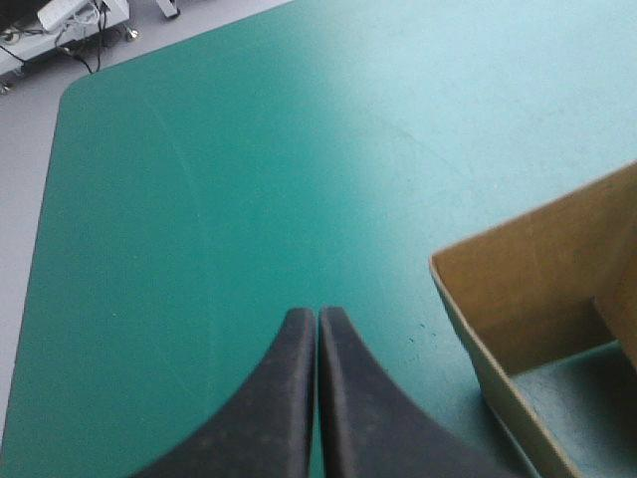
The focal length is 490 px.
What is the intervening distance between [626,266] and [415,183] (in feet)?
0.599

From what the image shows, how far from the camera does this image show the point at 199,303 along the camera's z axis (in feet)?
1.409

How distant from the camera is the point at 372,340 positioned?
37.1 centimetres

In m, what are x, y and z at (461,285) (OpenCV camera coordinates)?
(0.076, 0.037, 0.256)

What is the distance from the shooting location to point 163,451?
1.236 ft

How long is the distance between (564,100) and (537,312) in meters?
0.220

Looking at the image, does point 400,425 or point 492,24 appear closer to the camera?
point 400,425

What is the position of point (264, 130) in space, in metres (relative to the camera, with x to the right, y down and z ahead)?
(-0.052, -0.086, 0.506)

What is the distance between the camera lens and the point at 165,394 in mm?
398

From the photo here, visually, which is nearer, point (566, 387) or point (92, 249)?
point (566, 387)

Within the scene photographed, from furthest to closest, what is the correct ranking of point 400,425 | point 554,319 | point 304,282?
point 304,282 > point 554,319 > point 400,425

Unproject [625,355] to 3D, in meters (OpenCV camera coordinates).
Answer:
(0.199, 0.090, 0.319)

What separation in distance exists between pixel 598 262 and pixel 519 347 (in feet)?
0.257

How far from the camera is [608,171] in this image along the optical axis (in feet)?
1.249

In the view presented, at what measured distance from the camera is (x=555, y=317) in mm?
297

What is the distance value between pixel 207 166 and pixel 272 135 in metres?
0.074

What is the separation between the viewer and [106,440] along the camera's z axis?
0.394 meters

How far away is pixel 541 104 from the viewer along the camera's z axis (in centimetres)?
42.8

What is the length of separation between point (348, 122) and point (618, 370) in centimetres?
29.6

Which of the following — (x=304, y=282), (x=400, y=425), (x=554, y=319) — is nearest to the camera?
(x=400, y=425)

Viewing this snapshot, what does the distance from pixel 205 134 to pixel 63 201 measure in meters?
0.173

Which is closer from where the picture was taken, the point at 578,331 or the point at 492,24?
the point at 578,331

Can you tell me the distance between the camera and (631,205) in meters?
0.237
